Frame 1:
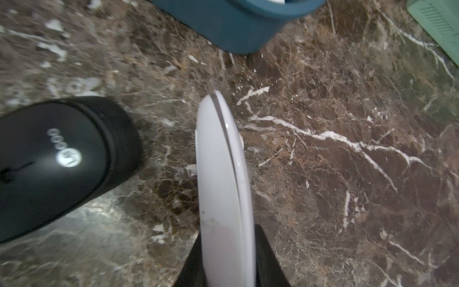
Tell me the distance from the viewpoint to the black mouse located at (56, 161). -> 8.3 cm
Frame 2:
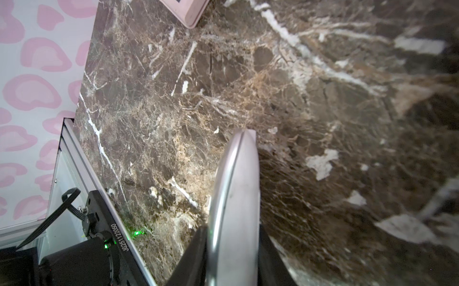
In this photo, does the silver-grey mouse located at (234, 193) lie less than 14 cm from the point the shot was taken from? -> yep
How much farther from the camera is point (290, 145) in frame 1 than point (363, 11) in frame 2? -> 7.5 cm
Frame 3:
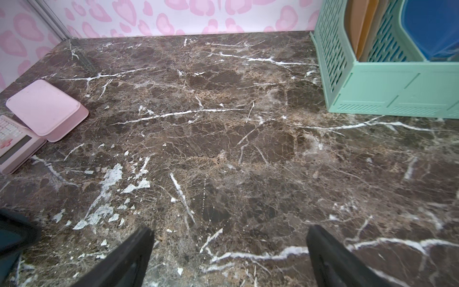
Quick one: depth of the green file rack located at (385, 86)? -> 23.5 cm
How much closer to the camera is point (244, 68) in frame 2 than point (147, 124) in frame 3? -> 19.8 cm
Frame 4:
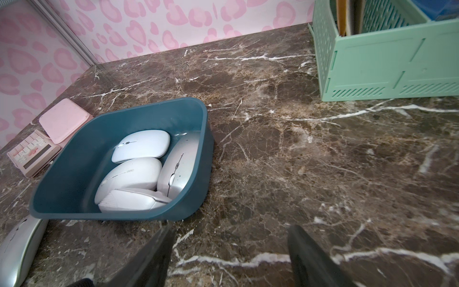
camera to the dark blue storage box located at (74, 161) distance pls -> 26.9 cm
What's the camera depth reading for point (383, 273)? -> 13.9 cm
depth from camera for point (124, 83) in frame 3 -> 40.4 cm
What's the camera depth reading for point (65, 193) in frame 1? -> 8.6 cm
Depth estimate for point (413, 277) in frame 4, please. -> 13.3 cm
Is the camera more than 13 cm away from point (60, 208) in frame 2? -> yep
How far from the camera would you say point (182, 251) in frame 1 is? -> 12.9 cm
